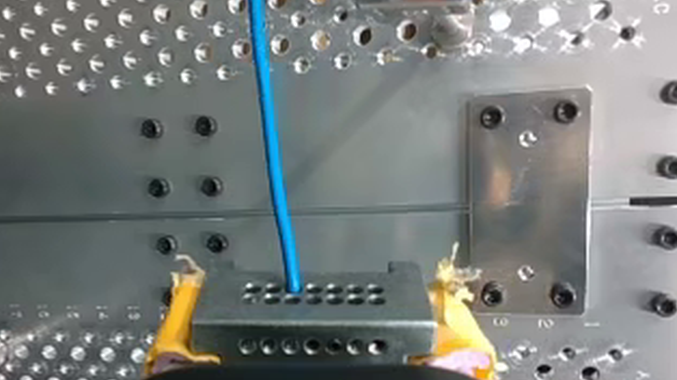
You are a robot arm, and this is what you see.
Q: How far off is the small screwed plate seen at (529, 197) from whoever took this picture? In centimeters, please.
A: 29.2
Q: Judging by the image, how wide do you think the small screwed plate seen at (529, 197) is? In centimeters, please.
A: 5.1
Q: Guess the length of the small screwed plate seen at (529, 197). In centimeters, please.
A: 9.8
